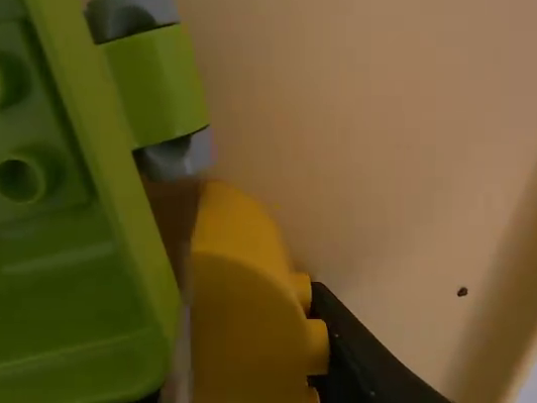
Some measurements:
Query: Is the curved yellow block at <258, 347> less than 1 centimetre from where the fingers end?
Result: Nope
